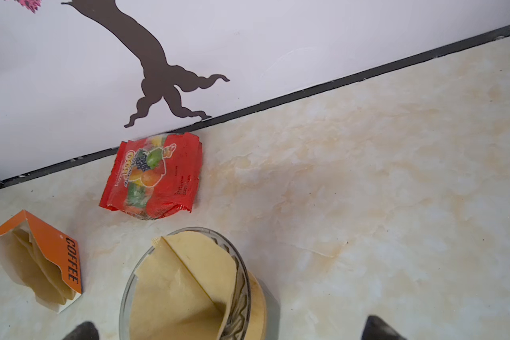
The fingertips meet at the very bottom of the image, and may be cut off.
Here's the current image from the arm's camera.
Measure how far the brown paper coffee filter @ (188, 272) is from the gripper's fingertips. 6.1 inches
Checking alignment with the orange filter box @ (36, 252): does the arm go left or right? Left
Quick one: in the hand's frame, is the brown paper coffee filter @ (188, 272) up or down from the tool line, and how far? Down: 3.6 inches
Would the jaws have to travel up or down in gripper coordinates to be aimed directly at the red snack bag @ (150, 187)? Down
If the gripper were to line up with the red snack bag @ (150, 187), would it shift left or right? Left
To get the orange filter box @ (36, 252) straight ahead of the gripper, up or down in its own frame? Down
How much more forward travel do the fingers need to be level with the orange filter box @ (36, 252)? 10.3 inches
